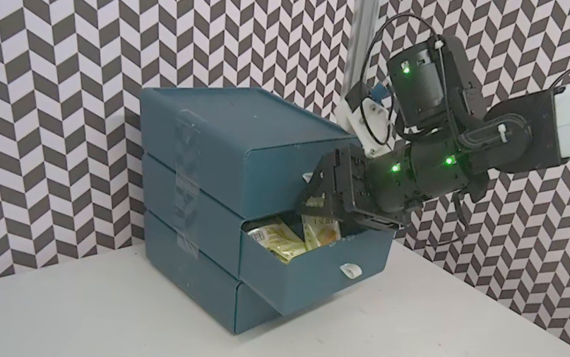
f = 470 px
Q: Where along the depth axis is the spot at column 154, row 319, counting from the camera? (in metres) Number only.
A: 0.599
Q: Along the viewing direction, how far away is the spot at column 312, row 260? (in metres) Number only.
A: 0.537
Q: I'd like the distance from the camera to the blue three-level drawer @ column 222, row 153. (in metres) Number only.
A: 0.538
